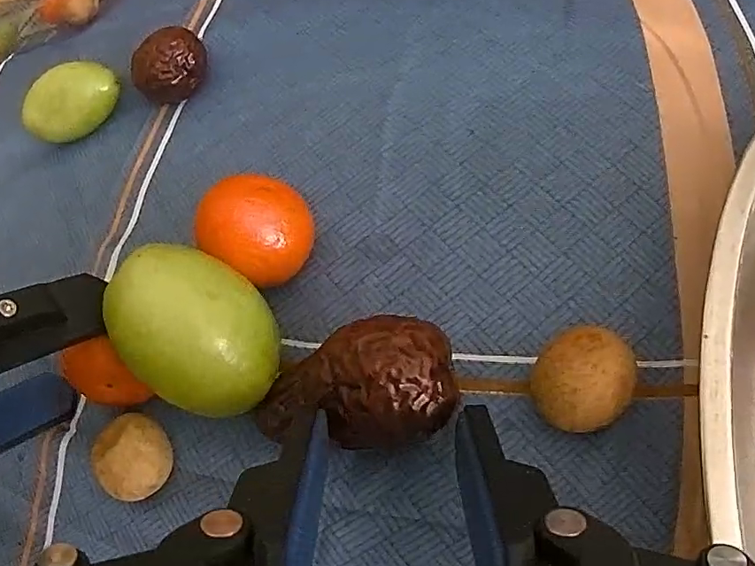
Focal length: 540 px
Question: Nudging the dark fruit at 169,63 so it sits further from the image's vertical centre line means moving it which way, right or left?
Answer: left

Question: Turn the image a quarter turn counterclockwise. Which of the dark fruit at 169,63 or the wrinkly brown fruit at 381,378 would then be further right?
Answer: the wrinkly brown fruit

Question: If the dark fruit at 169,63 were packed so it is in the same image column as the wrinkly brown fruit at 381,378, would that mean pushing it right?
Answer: yes

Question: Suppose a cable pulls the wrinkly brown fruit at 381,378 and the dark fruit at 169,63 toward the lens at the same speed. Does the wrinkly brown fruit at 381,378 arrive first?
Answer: yes

